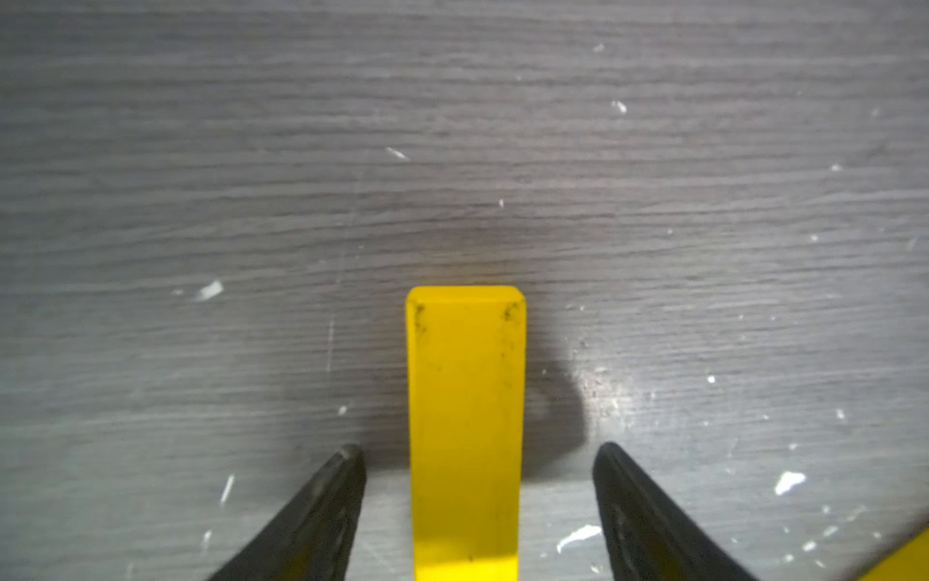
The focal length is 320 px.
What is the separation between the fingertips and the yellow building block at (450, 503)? about 0.015 m
